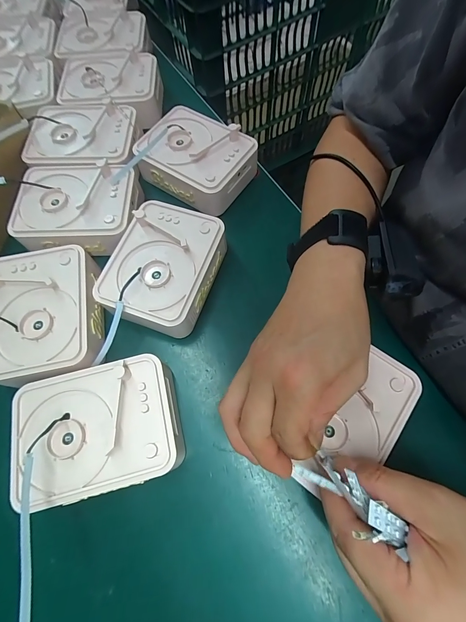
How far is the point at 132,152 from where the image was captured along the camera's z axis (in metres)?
0.34

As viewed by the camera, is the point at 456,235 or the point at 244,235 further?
the point at 244,235

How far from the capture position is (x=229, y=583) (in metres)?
0.23

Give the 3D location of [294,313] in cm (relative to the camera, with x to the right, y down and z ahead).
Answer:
(4.2, 0.2, 19.8)

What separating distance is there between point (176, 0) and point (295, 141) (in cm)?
41.7

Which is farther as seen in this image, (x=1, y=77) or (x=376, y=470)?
(x=1, y=77)

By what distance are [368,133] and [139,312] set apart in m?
0.26

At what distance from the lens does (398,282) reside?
22.3 centimetres

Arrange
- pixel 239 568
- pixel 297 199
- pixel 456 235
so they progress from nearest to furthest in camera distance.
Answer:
pixel 456 235 < pixel 239 568 < pixel 297 199

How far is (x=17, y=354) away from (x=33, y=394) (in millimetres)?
41

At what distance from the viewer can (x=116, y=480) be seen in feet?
0.72

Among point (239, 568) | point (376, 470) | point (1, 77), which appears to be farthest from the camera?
point (1, 77)

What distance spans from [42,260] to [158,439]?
0.688 ft

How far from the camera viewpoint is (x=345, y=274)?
0.20 metres

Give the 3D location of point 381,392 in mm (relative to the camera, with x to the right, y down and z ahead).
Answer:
(122, 67, 240)

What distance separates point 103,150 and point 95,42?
0.707 feet

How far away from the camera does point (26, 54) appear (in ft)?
1.31

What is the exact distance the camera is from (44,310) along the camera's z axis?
0.27m

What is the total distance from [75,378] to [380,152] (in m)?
0.34

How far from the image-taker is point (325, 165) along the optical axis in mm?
280

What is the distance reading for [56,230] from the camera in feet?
0.98

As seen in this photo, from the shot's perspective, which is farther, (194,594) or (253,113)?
(253,113)

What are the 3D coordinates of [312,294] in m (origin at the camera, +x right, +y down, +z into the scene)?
(0.054, -0.011, 0.198)
